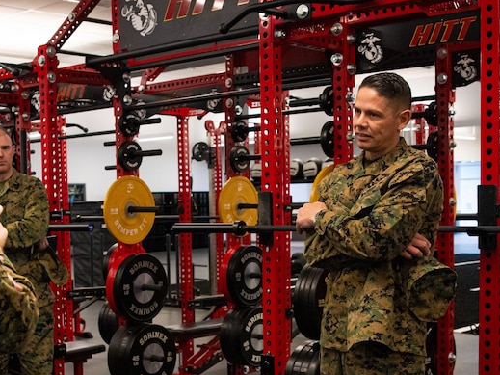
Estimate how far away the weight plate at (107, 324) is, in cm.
608.6
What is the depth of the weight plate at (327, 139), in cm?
429.3
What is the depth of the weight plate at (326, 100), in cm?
387.7
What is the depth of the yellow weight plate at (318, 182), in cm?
354.8
